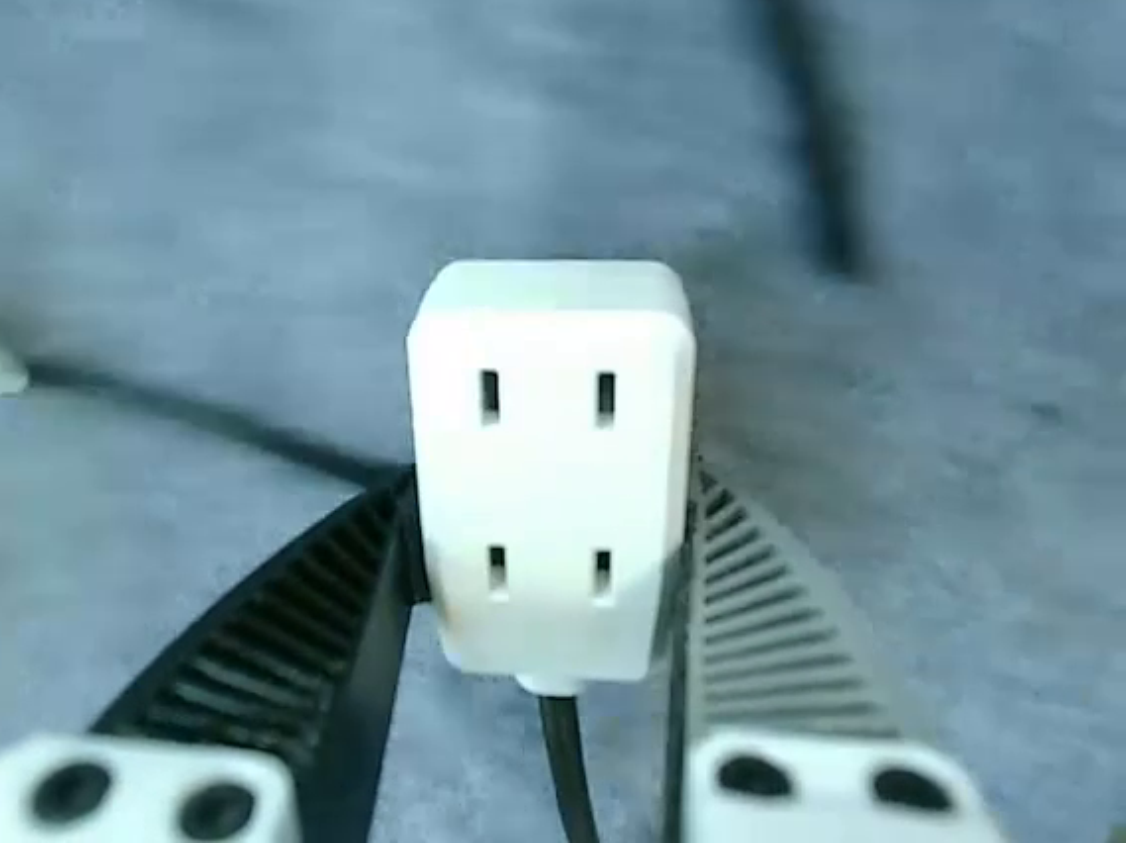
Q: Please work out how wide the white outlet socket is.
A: 1.3 inches
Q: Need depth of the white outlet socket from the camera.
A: 4.1 inches
